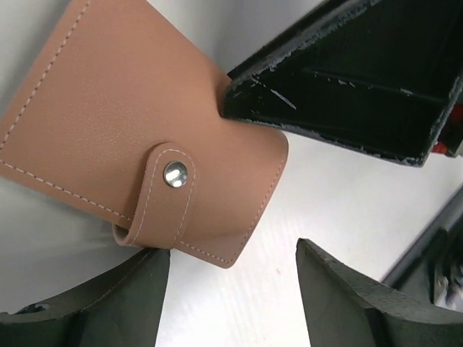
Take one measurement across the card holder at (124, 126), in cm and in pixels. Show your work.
True size ~ 10.3 cm
Edges: (33, 66), (270, 200)
Size in the image = sqrt((270 - 33)**2 + (200 - 66)**2) = 272 px
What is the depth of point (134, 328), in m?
0.097
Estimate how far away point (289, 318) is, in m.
0.228
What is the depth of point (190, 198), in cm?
12.5
